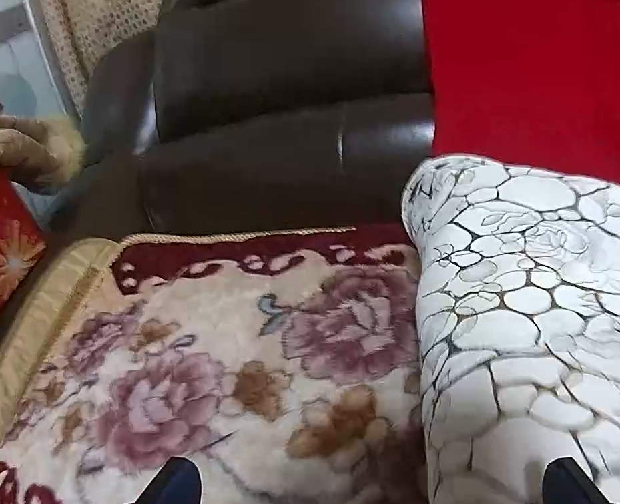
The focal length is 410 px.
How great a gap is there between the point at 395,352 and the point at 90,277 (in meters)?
0.481

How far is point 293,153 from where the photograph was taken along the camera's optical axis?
545mm

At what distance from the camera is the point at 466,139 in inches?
17.61

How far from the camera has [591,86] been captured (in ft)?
1.286

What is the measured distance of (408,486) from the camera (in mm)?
202

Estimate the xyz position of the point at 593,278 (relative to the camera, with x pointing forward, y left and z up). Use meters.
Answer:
(0.167, -0.139, -0.007)

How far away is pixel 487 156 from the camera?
0.441 m

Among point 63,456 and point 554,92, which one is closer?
point 63,456

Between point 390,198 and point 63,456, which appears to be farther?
point 390,198

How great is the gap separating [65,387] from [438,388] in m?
0.419

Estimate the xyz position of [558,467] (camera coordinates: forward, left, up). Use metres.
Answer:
(0.087, -0.070, -0.058)

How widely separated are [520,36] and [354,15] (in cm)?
23.3

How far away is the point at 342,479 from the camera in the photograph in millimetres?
219

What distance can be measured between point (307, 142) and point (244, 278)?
0.677 ft

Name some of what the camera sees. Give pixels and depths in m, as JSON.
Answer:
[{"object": "floral plush sofa cover", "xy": [182, 378], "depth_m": 0.341}]

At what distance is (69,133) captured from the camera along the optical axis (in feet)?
2.259

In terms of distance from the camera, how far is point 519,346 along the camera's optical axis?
0.510 feet

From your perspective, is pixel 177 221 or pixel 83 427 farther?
pixel 177 221
